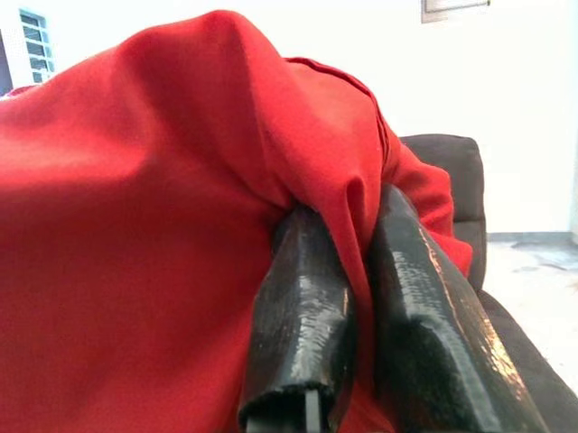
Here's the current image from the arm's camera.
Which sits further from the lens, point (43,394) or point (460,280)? Point (43,394).
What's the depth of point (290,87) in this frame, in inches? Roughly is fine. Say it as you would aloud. Three inches.
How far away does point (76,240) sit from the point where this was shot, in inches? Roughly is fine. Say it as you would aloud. Three inches.
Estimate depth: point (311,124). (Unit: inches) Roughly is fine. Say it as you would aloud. Three inches.
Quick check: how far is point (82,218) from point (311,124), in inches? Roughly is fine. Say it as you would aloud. Two inches.
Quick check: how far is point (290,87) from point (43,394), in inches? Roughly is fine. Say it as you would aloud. Four inches.
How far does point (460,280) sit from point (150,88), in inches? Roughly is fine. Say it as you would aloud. Three inches.
